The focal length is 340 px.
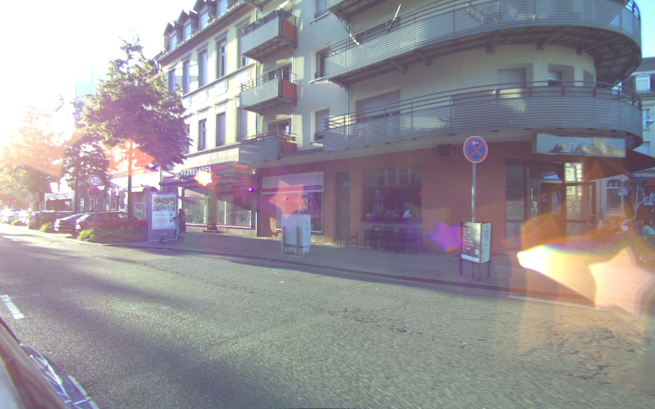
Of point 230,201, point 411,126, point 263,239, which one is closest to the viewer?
point 411,126

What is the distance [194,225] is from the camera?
23.6m

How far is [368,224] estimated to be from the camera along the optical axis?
13970 millimetres

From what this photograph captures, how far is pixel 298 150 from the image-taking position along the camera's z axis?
16.6m

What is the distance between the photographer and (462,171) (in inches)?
454

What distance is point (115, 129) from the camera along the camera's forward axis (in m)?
18.1

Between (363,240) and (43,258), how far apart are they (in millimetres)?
11250

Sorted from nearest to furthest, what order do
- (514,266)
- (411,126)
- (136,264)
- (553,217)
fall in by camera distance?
(514,266), (136,264), (411,126), (553,217)

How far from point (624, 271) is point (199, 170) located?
1961 centimetres

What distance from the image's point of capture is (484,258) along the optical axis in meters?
7.41

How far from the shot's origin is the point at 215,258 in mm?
11409

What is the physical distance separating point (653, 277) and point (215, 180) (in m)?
18.0

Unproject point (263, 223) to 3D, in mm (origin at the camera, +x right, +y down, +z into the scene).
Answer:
(-3196, 1037, 18546)

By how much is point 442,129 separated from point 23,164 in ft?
136

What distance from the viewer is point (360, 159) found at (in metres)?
14.3

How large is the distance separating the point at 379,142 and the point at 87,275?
933 cm

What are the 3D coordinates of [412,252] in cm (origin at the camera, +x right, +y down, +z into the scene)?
(306, 162, 1155)

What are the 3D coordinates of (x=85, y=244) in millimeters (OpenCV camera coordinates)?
(-11819, 1992, 16970)

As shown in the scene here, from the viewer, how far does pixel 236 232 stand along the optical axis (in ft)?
66.7

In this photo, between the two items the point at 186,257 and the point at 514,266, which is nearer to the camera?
the point at 514,266

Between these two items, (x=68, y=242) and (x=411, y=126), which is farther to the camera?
(x=68, y=242)

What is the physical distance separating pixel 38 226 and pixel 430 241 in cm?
3353

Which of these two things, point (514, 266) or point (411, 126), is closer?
point (514, 266)
